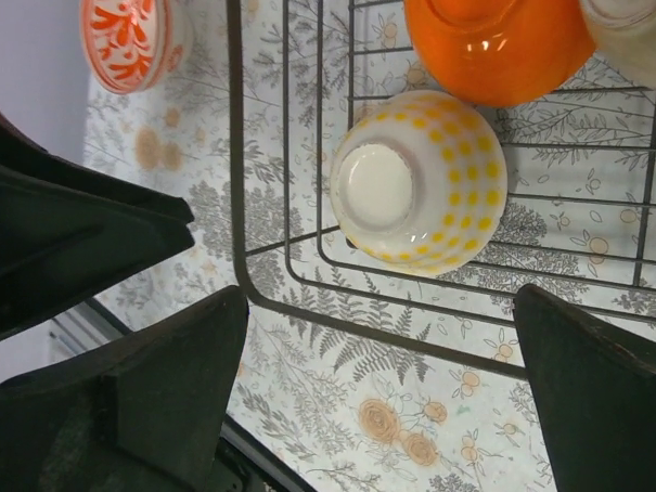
After spinning the image a half circle, would the pink patterned bowl at column 137, row 30 lie left or right of centre?
[1] right [2] left
Answer:
1
With the camera turning leftward, would whatever is at the centre of the current view leave the shot earlier or later than the orange bowl at column 501, row 39?
[1] earlier [2] later
Answer:
2
